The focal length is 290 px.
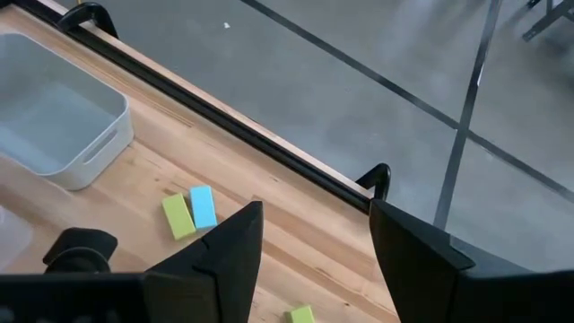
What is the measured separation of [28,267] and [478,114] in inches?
92.84

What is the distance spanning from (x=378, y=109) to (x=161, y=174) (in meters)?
1.564

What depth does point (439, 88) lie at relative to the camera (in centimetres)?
201.2

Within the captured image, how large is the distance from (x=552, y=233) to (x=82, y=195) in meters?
2.327

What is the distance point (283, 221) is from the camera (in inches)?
18.16

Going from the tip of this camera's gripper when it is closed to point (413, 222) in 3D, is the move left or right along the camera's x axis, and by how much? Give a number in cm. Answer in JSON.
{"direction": "right", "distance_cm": 2.4}

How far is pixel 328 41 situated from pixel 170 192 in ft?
5.785

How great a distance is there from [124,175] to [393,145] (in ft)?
5.001

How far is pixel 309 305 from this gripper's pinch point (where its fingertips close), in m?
0.364

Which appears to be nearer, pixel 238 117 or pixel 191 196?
pixel 191 196

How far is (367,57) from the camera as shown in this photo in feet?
6.426

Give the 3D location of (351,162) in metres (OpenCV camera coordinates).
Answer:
(0.314, 0.002, 1.569)

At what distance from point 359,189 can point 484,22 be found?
284.8 cm

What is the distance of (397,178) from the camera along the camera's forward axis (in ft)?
5.269

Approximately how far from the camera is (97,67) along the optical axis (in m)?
0.485

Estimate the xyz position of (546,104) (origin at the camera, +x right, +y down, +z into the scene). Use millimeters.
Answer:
(1987, -454, 2254)

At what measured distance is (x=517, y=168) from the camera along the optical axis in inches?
74.40

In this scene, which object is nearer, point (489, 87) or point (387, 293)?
point (387, 293)

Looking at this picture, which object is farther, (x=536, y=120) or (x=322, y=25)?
(x=536, y=120)

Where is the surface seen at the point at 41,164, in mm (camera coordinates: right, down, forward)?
(-350, 3, 400)

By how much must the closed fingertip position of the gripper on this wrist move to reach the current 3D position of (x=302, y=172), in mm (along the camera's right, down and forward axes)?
(6, -1, 388)

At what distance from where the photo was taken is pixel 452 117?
193.2cm

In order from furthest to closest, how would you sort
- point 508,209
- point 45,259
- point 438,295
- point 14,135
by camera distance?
1. point 508,209
2. point 14,135
3. point 45,259
4. point 438,295

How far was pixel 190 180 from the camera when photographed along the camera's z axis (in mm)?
449

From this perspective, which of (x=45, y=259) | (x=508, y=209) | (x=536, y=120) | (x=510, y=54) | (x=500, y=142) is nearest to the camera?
(x=45, y=259)

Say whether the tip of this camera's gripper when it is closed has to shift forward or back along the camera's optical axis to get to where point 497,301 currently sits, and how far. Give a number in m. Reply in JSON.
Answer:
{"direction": "back", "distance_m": 0.059}

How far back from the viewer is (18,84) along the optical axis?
0.429 metres
